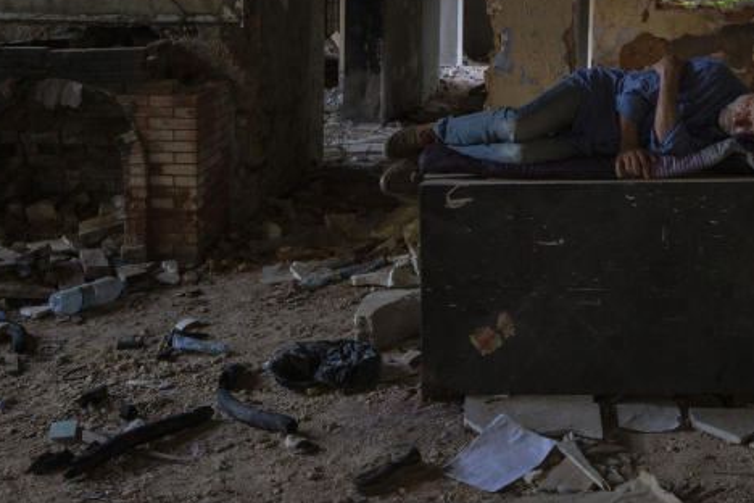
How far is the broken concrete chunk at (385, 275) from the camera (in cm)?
565.6
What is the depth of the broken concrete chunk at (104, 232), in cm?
614.8
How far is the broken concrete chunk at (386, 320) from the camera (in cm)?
484.4
